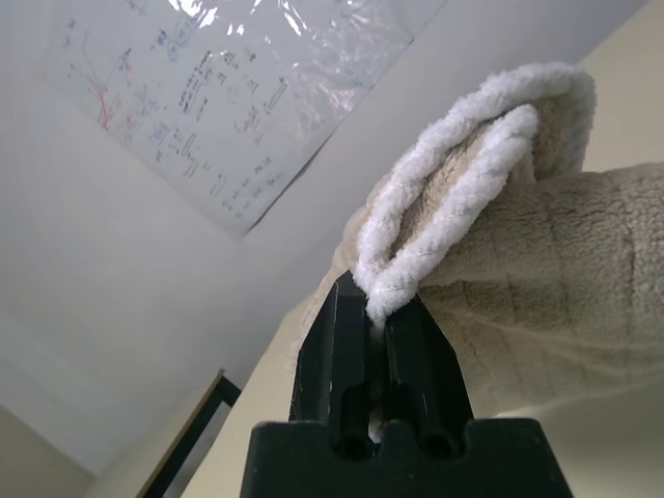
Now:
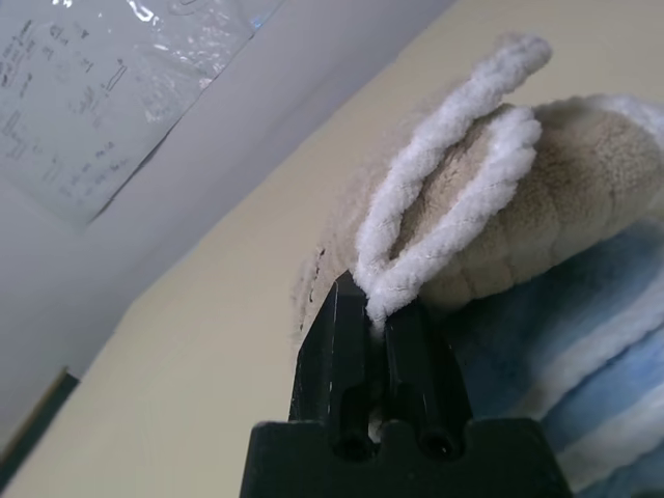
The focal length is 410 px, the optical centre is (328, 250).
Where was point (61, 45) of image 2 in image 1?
[233, 69]
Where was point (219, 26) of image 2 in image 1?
[377, 35]
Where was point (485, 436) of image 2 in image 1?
on the gripper
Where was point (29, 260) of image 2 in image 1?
[194, 268]
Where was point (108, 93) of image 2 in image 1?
[269, 111]
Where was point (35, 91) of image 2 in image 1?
[208, 114]
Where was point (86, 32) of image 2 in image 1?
[254, 55]
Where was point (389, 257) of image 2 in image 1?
moved
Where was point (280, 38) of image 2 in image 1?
[442, 40]
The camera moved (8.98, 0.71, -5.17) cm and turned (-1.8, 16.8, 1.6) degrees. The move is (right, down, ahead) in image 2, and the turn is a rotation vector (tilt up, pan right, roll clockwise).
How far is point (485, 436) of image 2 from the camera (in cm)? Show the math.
In image 1: it moves with the camera, so can't triangulate
Estimated depth ~ 6.5 cm
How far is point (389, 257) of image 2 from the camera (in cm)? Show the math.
In image 1: it moved, so can't triangulate
Estimated depth ~ 11.2 cm
